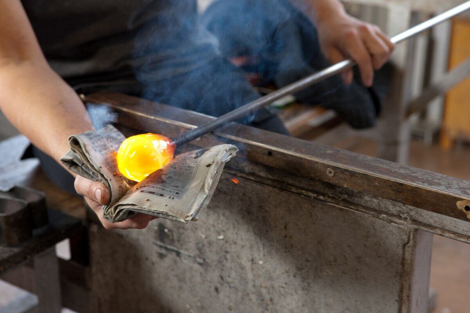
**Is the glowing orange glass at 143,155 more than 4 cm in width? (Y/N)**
Y.

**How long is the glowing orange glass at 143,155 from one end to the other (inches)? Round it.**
About 3 in, I think.

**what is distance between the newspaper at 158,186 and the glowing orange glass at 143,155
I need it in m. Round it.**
Looks like 0.05 m.

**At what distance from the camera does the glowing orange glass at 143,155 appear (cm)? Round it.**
Its depth is about 107 cm.

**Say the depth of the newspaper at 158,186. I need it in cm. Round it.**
Somewhere near 105 cm.

